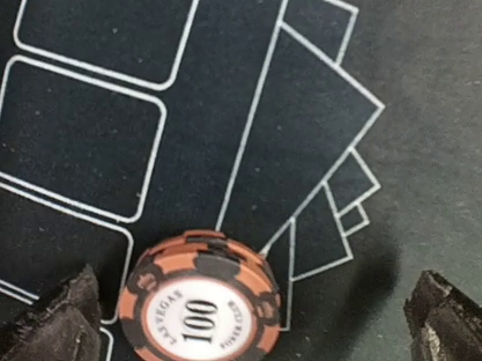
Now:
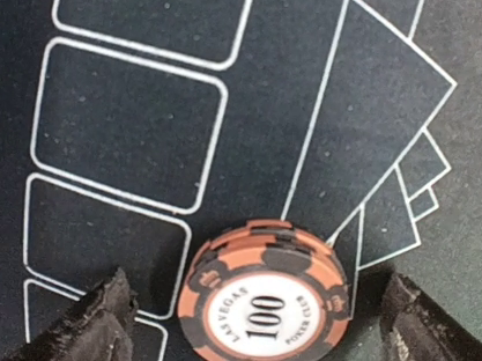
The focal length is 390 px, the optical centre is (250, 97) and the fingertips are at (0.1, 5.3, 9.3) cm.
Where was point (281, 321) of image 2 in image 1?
[214, 325]
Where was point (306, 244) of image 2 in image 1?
[237, 253]
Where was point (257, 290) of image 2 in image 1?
[191, 294]
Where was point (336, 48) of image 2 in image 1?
[267, 72]
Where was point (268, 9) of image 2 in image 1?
[205, 36]
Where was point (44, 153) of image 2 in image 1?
[1, 161]
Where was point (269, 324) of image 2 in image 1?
[204, 328]
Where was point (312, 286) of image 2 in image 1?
[242, 292]
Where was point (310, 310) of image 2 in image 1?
[241, 316]
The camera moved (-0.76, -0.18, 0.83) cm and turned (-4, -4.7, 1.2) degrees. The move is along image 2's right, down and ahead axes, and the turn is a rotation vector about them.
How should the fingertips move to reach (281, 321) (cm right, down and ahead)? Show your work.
Same point in image 1: (214, 325)
Lens distortion: too large to triangulate
Depth ≈ 8.0 cm
Right of the camera ≈ 0.7 cm
Down from the camera ≈ 5.1 cm
Offset = (right, down, depth) − fingertips = (0.7, 5.1, 8.0) − (0.1, 5.3, 9.3) = (0.6, -0.2, -1.3) cm
Is that point where the fingertips would close? yes
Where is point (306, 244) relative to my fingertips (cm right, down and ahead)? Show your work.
Same point in image 1: (237, 253)
Lens distortion: too large to triangulate
Depth ≈ 8.2 cm
Right of the camera ≈ 1.3 cm
Down from the camera ≈ 3.3 cm
Offset = (right, down, depth) − fingertips = (1.3, 3.3, 8.2) − (0.1, 5.3, 9.3) = (1.2, -2.0, -1.1) cm
Is that point where the fingertips would close? no
